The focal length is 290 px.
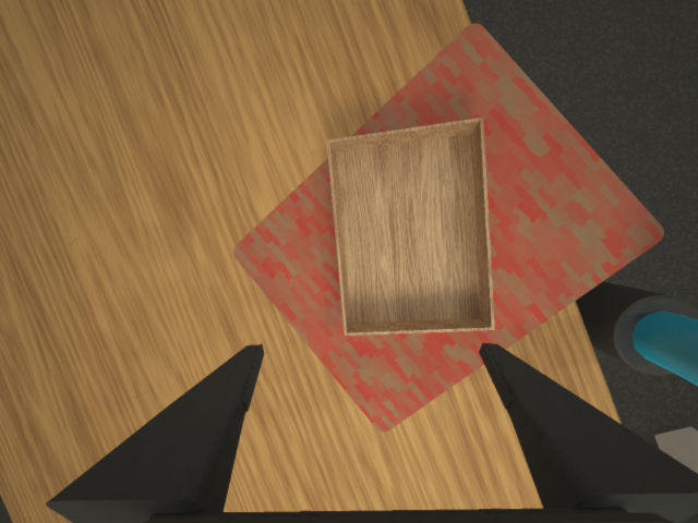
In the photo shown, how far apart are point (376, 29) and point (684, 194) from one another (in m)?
1.45

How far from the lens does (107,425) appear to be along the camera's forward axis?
45.7cm

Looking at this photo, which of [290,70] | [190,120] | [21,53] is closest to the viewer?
[290,70]

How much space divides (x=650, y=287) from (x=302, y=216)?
147.1 cm

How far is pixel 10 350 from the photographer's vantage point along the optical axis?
0.47 meters

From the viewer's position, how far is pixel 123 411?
0.45m

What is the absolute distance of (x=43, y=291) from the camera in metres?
0.45

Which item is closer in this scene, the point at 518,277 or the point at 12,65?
the point at 518,277

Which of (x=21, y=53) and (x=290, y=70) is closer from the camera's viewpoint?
(x=290, y=70)

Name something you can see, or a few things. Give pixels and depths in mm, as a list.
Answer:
- tray (413, 229): 357 mm

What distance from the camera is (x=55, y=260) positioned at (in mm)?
445

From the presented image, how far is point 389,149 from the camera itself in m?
0.35

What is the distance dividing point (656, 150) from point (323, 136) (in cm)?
142.8

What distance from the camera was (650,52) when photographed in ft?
3.52

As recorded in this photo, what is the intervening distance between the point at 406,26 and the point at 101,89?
426 mm

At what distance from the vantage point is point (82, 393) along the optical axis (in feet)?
1.50

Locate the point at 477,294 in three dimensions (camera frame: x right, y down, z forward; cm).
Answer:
(15.7, 4.1, 35.3)

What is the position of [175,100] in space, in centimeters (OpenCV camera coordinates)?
(-23.8, -22.0, 39.4)
